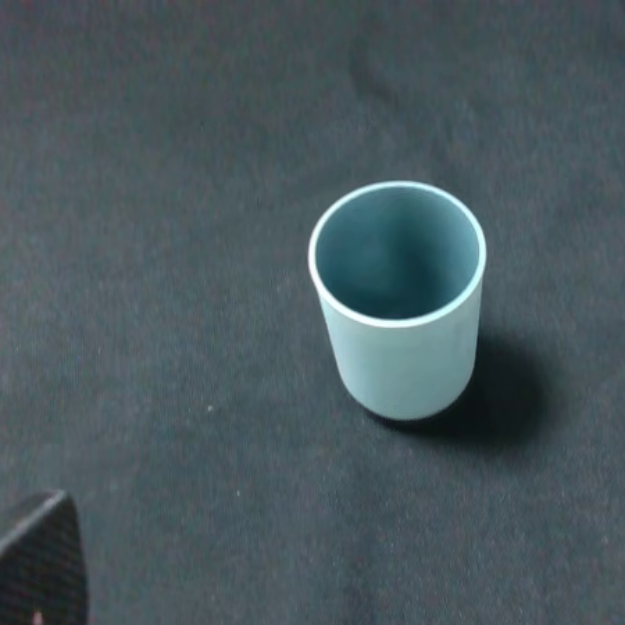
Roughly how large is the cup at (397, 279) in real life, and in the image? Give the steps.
Real span ≈ 11.1 cm
Edges: (397, 181), (397, 420)
Span in the image = 420 − 181 = 239 px
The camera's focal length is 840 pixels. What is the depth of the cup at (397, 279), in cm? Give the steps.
Depth = focal length × real span / span in the image = 840 × 11.1 / 239 = 39.0 cm
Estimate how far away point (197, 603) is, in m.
0.362
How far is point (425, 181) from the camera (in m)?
0.480
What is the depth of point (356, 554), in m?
0.370
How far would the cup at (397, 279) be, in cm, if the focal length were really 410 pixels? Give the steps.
Depth = focal length × real span / span in the image = 410 × 11.1 / 239 = 19.0 cm
